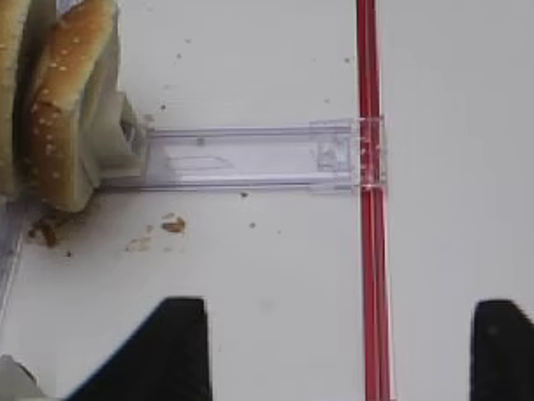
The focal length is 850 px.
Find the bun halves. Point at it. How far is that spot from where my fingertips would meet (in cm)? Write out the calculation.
Where the fingertips would meet: pixel (340, 365), depth ≈ 11.9 cm
Bun halves: pixel (37, 97), depth ≈ 31.4 cm
Ahead = object depth - fingertip depth = 31.4 - 11.9 = 19.5 cm
Right of the fingertips ≈ -11.1 cm
Down from the fingertips ≈ -4.4 cm
Total distance = sqrt(ahead^2 + right^2 + down^2) = sqrt(19.5^2 + (-11.1)^2 + (-4.4)^2) = 22.9 cm
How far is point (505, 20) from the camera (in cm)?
43.4
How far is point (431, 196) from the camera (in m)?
0.374
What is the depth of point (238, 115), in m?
0.404
